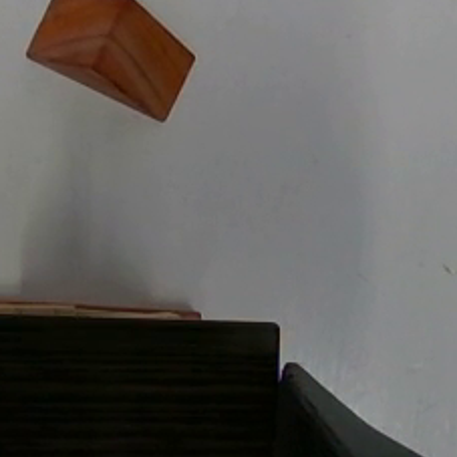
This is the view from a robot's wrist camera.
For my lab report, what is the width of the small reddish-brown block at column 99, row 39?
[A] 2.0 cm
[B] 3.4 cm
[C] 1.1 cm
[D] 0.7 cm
[B] 3.4 cm
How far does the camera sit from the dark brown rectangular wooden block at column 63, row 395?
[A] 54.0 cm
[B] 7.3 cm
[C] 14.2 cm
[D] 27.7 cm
[C] 14.2 cm
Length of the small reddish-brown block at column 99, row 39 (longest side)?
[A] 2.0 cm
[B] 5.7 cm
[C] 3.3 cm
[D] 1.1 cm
[B] 5.7 cm
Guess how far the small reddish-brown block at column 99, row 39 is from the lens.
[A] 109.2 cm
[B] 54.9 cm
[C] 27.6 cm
[C] 27.6 cm
